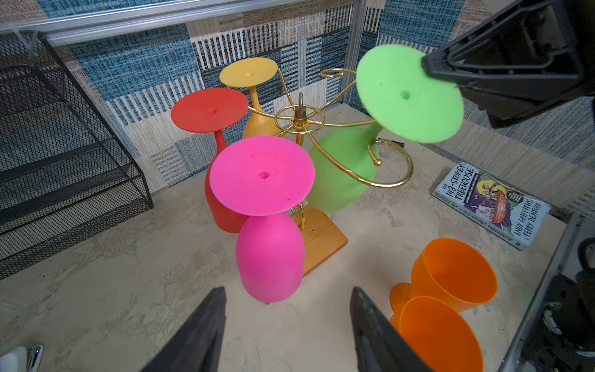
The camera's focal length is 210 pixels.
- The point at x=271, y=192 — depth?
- Approximately 14 cm
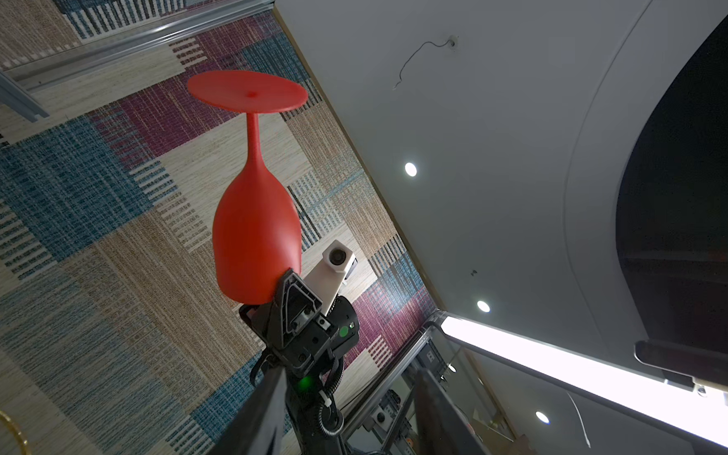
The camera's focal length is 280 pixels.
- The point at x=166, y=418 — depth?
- Approximately 59 cm
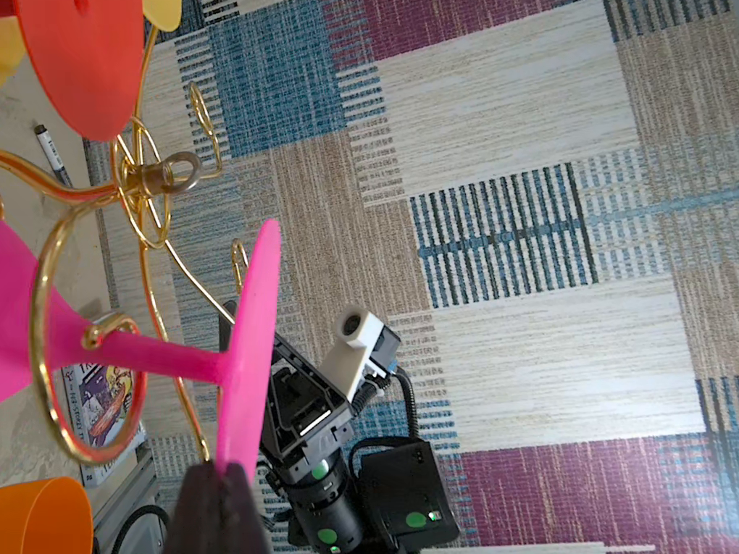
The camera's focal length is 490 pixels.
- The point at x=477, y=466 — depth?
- Approximately 84 cm
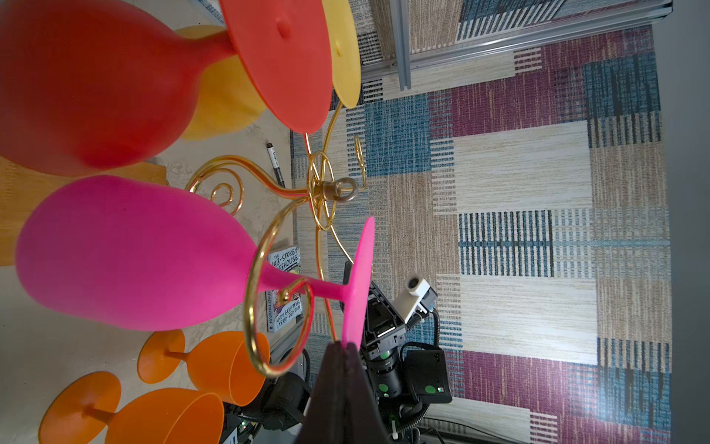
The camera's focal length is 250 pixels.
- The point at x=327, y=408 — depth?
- Approximately 6 cm
